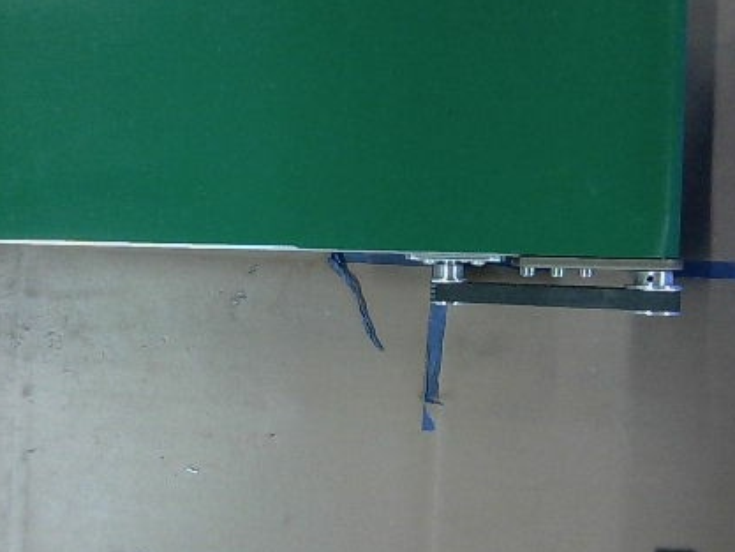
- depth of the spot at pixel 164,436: 490 millimeters.
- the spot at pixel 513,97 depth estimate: 403 millimeters.
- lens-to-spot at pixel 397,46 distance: 403 millimeters.
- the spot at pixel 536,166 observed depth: 403 millimeters.
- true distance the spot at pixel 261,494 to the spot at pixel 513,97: 271 millimeters.
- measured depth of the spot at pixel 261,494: 490 millimeters.
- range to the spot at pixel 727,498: 483 millimeters.
